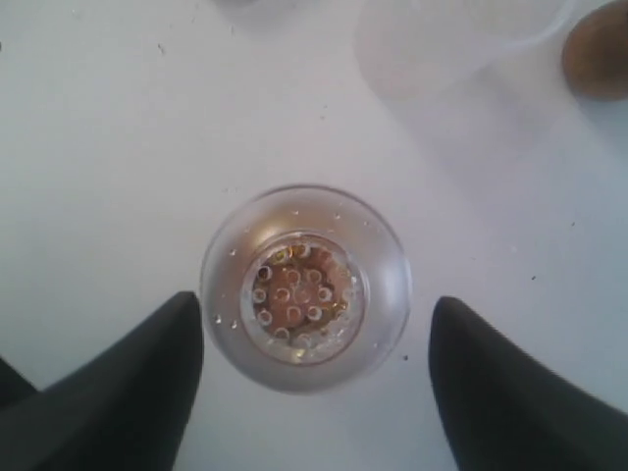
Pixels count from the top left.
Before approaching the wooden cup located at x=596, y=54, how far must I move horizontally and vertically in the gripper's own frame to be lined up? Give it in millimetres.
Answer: Shift 209 millimetres to the right and 58 millimetres up.
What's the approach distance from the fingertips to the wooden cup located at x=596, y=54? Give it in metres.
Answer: It's 0.273 metres.
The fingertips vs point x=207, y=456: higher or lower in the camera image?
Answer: In the camera image, the fingertips appear higher than point x=207, y=456.
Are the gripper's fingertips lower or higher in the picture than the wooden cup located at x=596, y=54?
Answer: The gripper's fingertips are lower in the picture.
